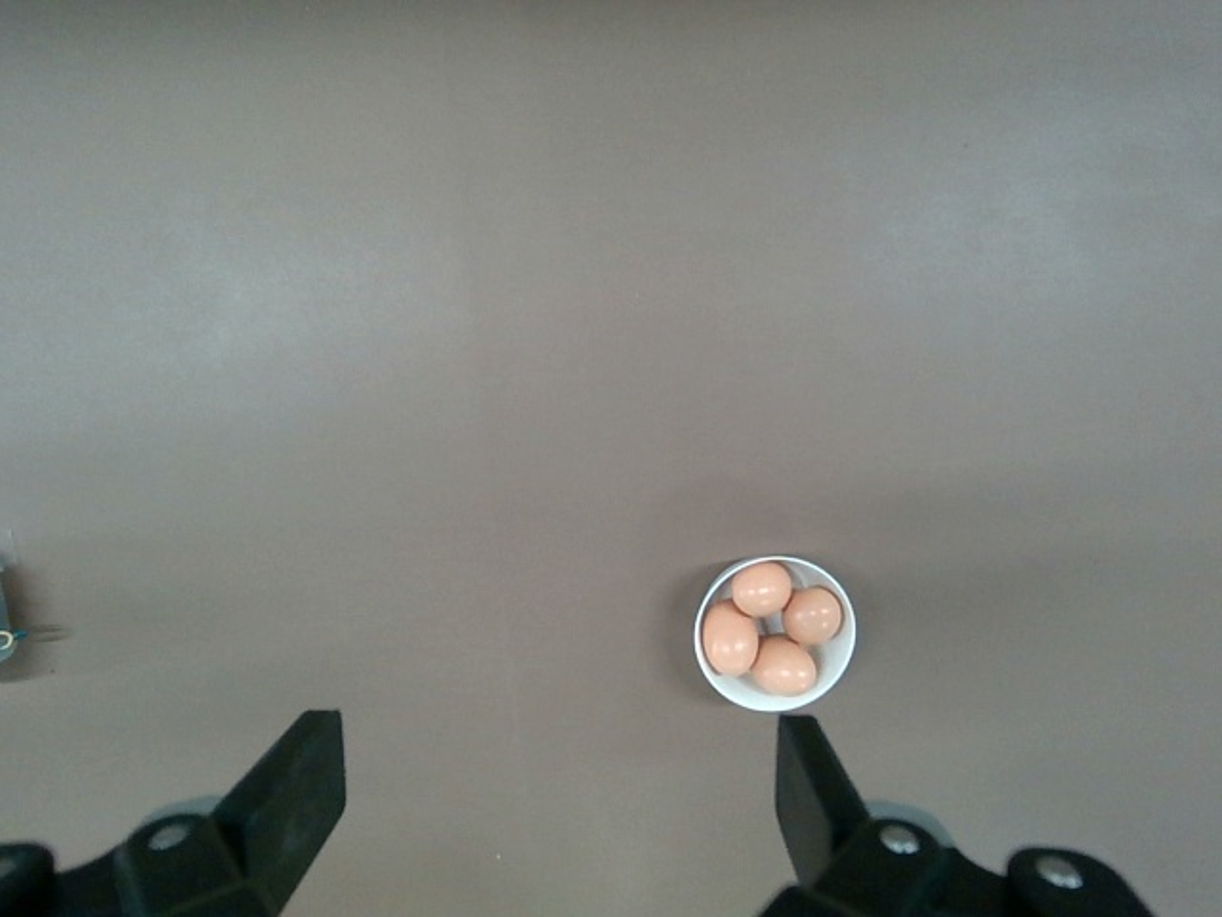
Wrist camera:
the brown egg located at x=728, y=635 how wide
Use cm. Digits only. -> 4.1
I want to know how far the brown egg located at x=728, y=635 is from the bowl located at x=833, y=654. Use cm. Digits only. -> 8.0
